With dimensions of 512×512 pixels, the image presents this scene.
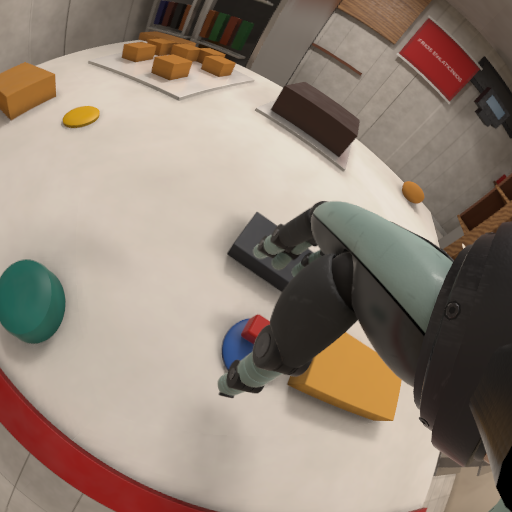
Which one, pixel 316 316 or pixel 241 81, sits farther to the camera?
pixel 241 81

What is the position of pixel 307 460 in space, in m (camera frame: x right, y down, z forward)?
(0.081, 0.322, 0.254)

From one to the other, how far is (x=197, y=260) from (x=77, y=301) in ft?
0.633

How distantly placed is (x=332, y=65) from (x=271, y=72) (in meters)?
2.083

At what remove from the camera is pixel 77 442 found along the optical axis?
0.501 ft

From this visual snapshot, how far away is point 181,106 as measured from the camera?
53.9 cm

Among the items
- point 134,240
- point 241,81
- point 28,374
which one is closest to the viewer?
point 28,374

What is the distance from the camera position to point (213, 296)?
332 millimetres

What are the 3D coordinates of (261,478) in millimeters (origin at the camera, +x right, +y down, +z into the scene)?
(8, 318, 218)

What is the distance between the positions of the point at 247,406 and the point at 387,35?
13.434ft

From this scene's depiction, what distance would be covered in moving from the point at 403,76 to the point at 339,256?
4.073m

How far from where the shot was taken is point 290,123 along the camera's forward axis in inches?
28.39

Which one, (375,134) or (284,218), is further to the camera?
(375,134)

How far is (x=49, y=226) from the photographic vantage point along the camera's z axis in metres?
0.258

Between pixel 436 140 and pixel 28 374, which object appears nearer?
pixel 28 374

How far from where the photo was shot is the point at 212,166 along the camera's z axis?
0.463m

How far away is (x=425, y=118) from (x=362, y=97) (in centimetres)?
109.1

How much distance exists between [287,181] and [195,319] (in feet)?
1.313

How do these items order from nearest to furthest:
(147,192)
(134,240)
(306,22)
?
(134,240) < (147,192) < (306,22)

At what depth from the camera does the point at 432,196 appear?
328.1 centimetres

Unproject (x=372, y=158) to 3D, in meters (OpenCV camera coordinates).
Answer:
(0.590, -0.494, 0.989)

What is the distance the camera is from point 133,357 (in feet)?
0.801

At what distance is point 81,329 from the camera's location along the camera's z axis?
0.746ft
